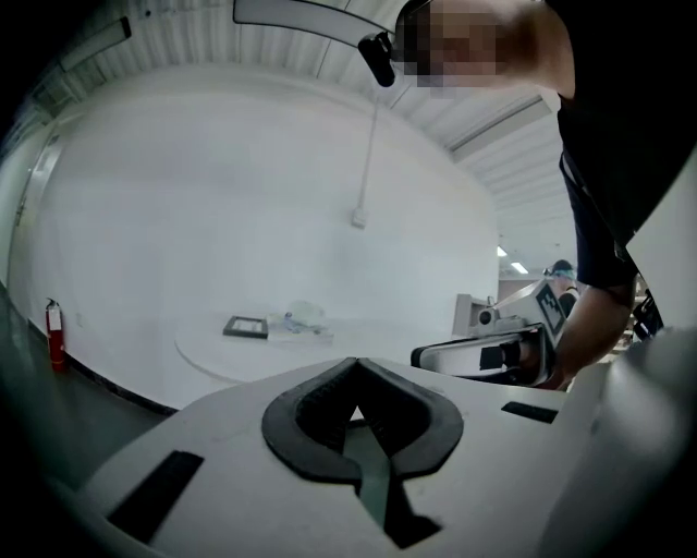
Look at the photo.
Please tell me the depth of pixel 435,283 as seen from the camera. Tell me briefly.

I'd estimate 117 centimetres.

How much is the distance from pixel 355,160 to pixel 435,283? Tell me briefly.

103 centimetres or so.

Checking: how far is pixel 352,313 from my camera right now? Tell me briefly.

Pixel 352,313 sits about 89 centimetres away.

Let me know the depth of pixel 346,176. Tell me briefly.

I'd estimate 89 centimetres.

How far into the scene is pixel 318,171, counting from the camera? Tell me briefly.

About 82 centimetres from the camera.

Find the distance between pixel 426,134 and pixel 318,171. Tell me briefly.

Estimated: 131 centimetres.

